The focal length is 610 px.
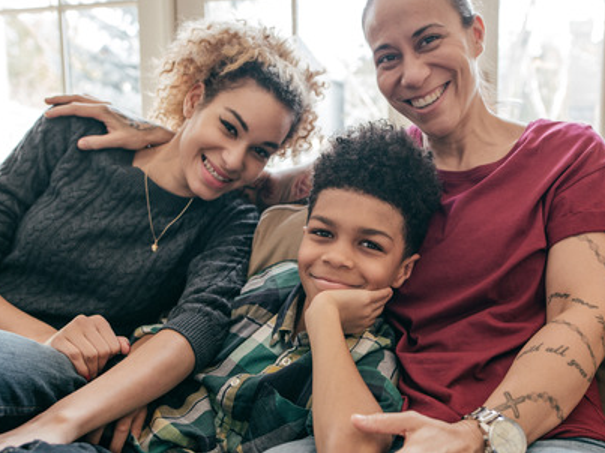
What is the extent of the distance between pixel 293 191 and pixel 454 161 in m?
0.39

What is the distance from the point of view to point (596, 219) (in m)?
0.90

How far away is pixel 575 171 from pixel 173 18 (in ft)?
4.96

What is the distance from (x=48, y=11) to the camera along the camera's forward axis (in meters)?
2.22

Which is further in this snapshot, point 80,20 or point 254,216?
point 80,20

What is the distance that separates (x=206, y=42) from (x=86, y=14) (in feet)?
3.58

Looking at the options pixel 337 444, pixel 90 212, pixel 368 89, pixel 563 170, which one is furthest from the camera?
pixel 368 89

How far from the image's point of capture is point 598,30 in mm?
1620

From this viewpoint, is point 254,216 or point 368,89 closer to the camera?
point 254,216

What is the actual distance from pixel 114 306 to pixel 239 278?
24 centimetres

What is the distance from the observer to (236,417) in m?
0.96

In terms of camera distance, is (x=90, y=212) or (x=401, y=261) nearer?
(x=401, y=261)

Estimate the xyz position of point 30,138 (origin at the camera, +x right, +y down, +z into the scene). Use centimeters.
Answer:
(-55, -18, 128)

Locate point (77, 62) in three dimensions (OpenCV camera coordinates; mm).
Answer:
(-782, -576, 2200)

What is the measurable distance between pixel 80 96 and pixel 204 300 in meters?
0.59

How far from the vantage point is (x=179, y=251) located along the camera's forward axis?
1.19 metres

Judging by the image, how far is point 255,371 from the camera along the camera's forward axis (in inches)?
40.6

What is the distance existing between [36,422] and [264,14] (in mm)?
1465

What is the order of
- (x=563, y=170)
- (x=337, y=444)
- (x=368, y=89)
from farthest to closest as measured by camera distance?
(x=368, y=89) > (x=563, y=170) > (x=337, y=444)

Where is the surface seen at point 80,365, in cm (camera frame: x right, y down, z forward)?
(-35, 22, 99)

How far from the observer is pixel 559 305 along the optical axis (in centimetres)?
88

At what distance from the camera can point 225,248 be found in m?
1.19

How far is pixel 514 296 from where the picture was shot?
37.2 inches
